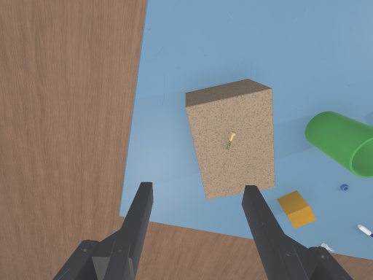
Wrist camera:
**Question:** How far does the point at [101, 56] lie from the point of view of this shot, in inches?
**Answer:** 38.5

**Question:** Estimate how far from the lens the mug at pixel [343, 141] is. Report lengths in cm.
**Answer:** 26.0

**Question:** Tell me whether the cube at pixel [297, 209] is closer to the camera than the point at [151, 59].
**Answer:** Nope

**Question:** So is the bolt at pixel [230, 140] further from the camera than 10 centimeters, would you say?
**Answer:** Yep

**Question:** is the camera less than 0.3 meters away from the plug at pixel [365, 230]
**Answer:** Nope

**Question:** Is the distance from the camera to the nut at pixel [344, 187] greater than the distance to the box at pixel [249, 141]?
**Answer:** Yep

